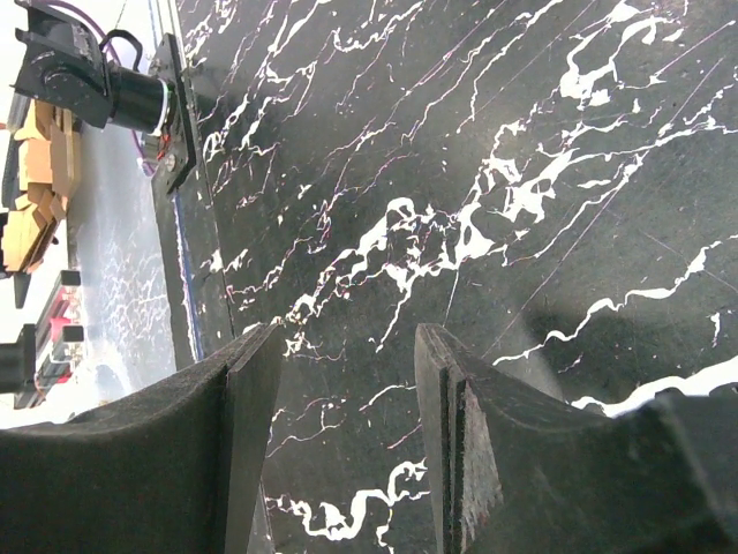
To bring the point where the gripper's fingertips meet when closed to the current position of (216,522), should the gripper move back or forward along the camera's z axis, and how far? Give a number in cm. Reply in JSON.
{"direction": "back", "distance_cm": 6.0}

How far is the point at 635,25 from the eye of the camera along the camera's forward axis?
7.03 inches

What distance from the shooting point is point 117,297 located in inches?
25.60

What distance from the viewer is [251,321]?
1.222ft

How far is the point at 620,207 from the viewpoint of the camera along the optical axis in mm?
179

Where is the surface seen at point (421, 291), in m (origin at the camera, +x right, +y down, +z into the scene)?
(0.028, 0.006, 0.248)

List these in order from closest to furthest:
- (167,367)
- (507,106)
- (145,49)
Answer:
(507,106)
(167,367)
(145,49)

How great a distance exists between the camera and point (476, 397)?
0.084 metres

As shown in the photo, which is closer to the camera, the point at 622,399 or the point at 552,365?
the point at 622,399

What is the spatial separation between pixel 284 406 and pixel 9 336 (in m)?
1.609

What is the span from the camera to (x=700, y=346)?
0.158m

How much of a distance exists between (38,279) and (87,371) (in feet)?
1.915

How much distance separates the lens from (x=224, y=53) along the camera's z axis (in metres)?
0.437

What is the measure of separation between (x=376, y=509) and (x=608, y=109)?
0.780 ft

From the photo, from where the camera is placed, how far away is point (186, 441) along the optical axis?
74mm

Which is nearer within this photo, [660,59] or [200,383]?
[200,383]

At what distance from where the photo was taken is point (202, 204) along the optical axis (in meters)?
0.457

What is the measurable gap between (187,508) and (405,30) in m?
0.274

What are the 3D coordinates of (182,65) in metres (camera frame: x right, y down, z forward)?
(-0.214, -0.247, 0.515)

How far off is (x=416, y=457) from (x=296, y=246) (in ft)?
0.556

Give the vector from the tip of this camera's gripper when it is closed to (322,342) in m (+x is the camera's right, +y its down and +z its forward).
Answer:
(-0.024, 0.024, 0.157)

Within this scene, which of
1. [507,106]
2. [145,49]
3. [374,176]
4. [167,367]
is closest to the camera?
[507,106]

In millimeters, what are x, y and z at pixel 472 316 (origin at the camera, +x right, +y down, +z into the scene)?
(51, 18, 225)

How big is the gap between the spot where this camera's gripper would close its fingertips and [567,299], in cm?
10.2

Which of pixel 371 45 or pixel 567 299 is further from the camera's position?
pixel 371 45

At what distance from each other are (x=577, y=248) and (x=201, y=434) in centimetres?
16.6

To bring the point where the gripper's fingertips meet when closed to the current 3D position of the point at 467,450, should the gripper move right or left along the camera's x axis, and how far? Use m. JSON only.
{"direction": "right", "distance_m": 0.027}
